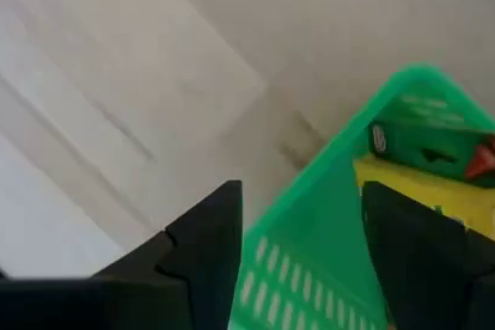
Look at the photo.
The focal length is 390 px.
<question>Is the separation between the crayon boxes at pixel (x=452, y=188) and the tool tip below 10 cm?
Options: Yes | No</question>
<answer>Yes</answer>
